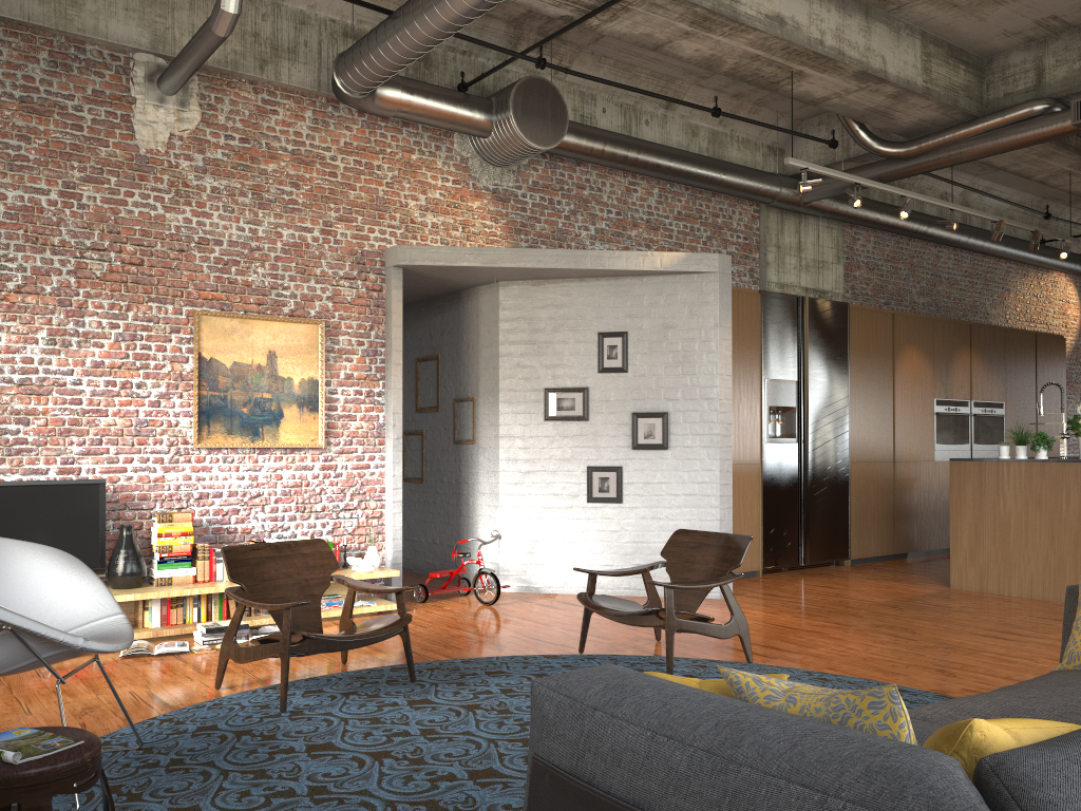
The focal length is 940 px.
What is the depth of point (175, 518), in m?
3.482
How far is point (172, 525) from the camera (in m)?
3.487
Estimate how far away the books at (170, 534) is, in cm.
349.1
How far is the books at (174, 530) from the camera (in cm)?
349.0
